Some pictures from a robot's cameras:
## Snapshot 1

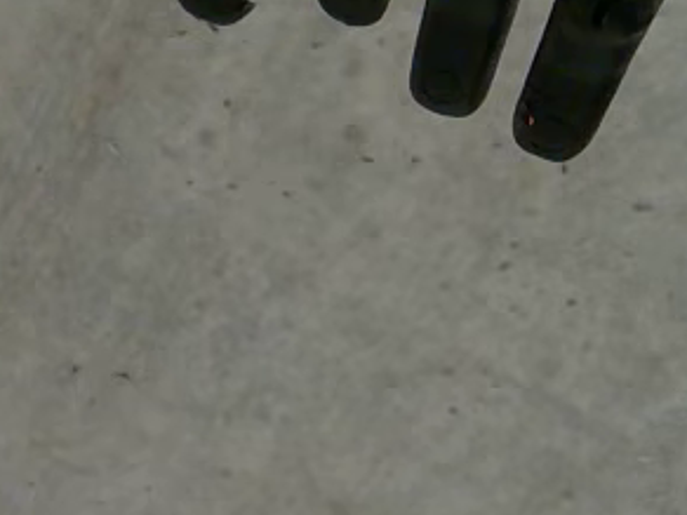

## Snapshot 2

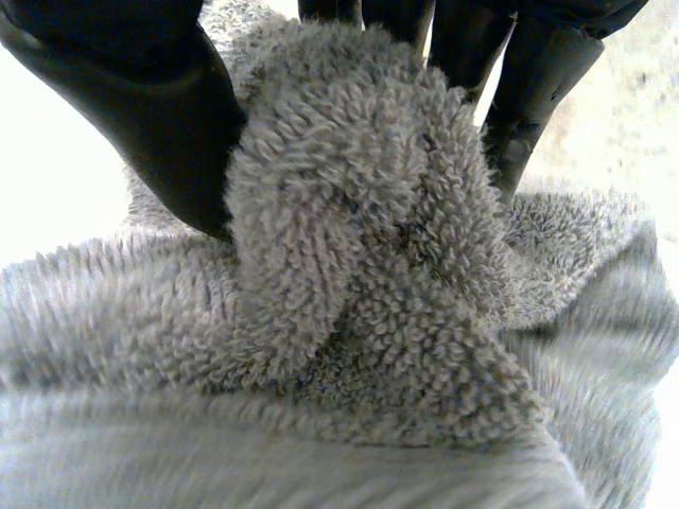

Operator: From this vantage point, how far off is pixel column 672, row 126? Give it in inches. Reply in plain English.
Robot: Pixel column 672, row 126 is at a depth of 16.7 inches.
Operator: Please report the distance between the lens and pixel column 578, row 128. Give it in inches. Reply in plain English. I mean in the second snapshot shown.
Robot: The z-distance from the camera to pixel column 578, row 128 is 18.5 inches.
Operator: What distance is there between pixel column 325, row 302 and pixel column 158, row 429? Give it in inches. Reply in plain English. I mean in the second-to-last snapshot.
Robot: The segment joining pixel column 325, row 302 and pixel column 158, row 429 has a length of 6.1 inches.
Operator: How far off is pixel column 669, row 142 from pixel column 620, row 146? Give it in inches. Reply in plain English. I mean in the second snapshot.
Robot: In the real scene, pixel column 620, row 146 and pixel column 669, row 142 are separated by 1.7 inches, point to point.
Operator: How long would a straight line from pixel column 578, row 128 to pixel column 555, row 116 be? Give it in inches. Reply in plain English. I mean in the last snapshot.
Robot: Between pixel column 578, row 128 and pixel column 555, row 116, the distance is 1.2 inches.
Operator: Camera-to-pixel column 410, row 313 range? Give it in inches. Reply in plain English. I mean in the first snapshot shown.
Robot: From the lens, pixel column 410, row 313 is about 26.5 inches away.
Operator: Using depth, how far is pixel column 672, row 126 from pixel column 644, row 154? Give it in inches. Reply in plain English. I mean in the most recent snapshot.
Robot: The direct distance between pixel column 672, row 126 and pixel column 644, row 154 works out to 1.3 inches.
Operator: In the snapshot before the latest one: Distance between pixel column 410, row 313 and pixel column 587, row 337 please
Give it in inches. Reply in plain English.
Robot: Measured point to point, pixel column 410, row 313 and pixel column 587, row 337 are 4.7 inches apart.
